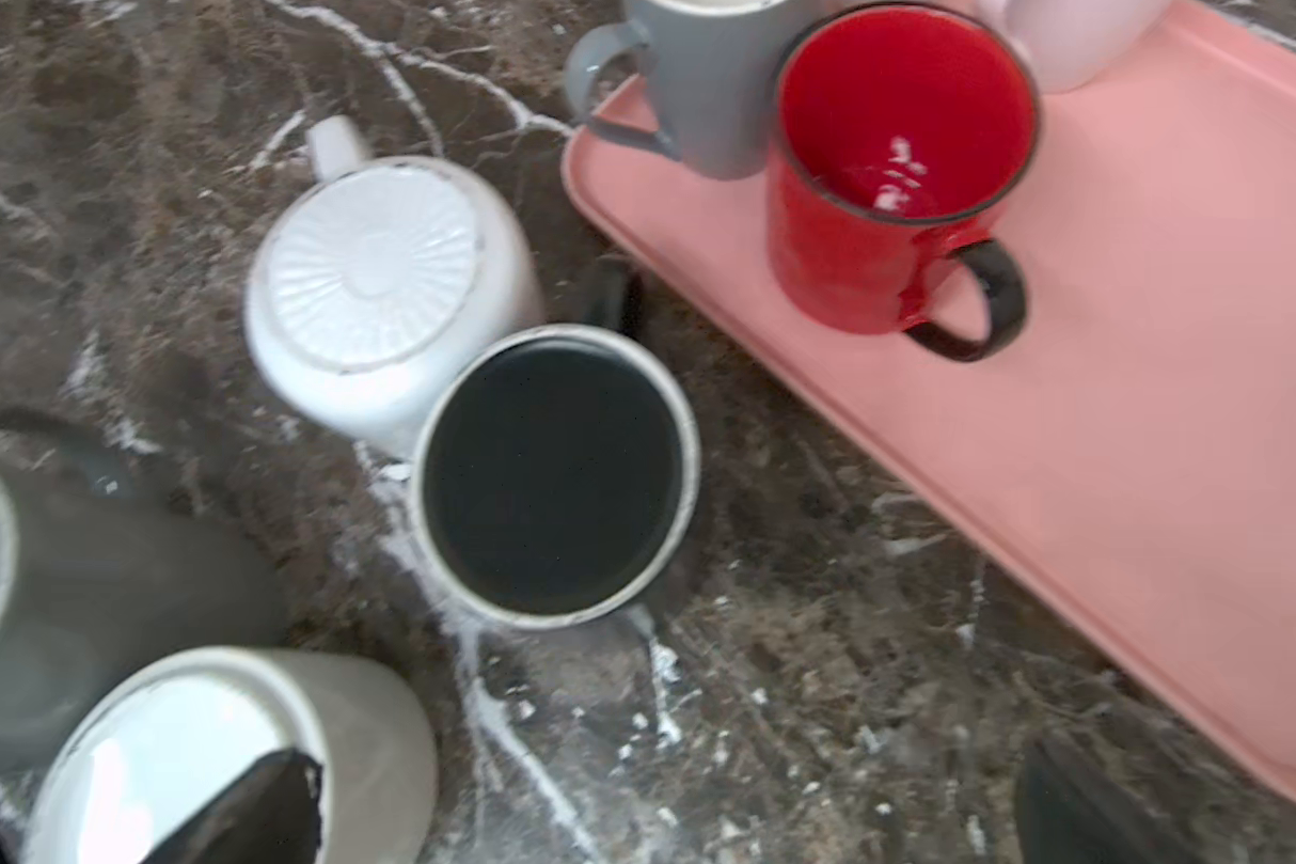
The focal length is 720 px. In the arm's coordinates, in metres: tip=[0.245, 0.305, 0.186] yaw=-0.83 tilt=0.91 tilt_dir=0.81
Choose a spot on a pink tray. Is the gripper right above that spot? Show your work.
Pink tray: at (1260, 456)
Going straight down, the gripper lands at: (706, 757)
Error right in the picture ≈ 0.212 m
Error up in the picture ≈ 0.099 m
Picture right, in the arm's axes = (cos(yaw), sin(yaw)) = (cos(-0.83), sin(-0.83)) = (0.675, -0.738)
Picture up, in the arm's axes = (-sin(yaw), cos(yaw)) = (0.738, 0.675)
Move = error right × picture right + error up × picture up = 0.212 × (0.675, -0.738) + 0.099 × (0.738, 0.675) = (0.216, -0.090) m
Goal = tip + move = (0.245, 0.305) + (0.216, -0.090) = (0.461, 0.215) m
Distance to move = √(0.216² + (-0.090)²) = 0.234 m
Lined up (within 0.02 m)? 0.234 ≥ 0.02, so no
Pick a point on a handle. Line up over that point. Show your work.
Handle: at (613, 38)
Going straight down, the gripper lands at: (706, 757)
Error right in the picture ≈ -0.027 m
Error up in the picture ≈ 0.213 m
Picture right, in the arm's axes = (cos(yaw), sin(yaw)) = (cos(-0.83), sin(-0.83)) = (0.675, -0.738)
Picture up, in the arm's axes = (-sin(yaw), cos(yaw)) = (0.738, 0.675)
Move = error right × picture right + error up × picture up = -0.027 × (0.675, -0.738) + 0.213 × (0.738, 0.675) = (0.139, 0.164) m
Goal = tip + move = (0.245, 0.305) + (0.139, 0.164) = (0.384, 0.469) m
Distance to move = √(0.139² + 0.164²) = 0.215 m
Lined up before the move (within 0.02 m)? 0.215 ≥ 0.02, so no
